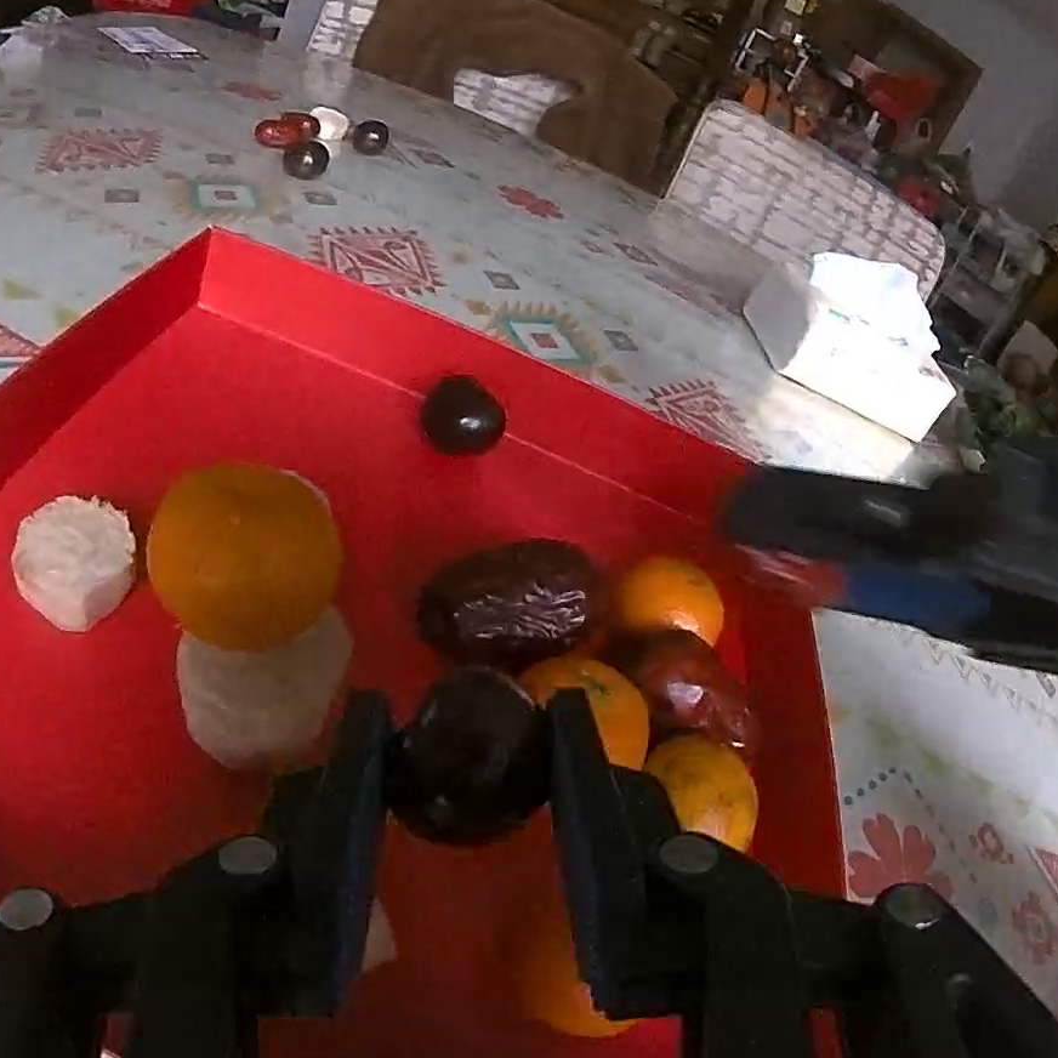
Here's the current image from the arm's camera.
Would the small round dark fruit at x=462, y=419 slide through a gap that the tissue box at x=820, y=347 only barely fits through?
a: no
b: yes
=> b
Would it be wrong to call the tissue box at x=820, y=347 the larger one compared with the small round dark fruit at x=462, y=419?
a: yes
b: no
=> b
